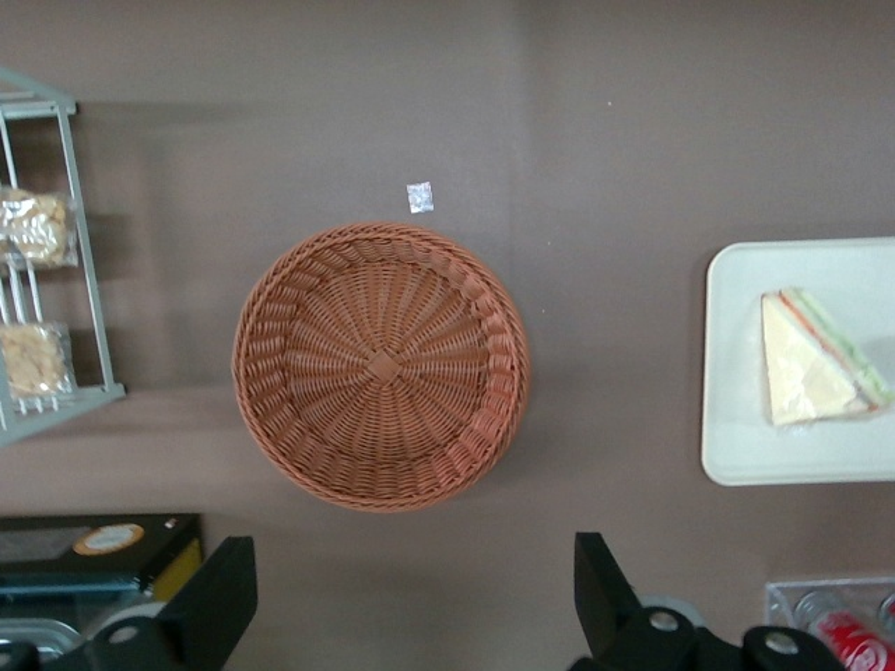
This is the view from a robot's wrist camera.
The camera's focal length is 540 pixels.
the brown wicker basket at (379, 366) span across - 293 mm.
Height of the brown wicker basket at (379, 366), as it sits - 59 mm.
